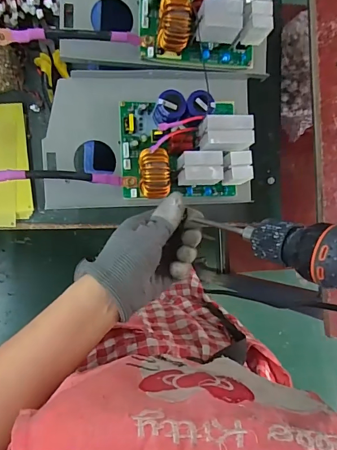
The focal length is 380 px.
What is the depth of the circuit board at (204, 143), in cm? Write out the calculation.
Edge pixels: (120, 142), (254, 142)
Real size ~ 16.3 cm
Apparent size = 254 - 120 = 134 px
Distance from the camera = focal length * real size / apparent size = 380 * 16.3 / 134 = 46.2 cm
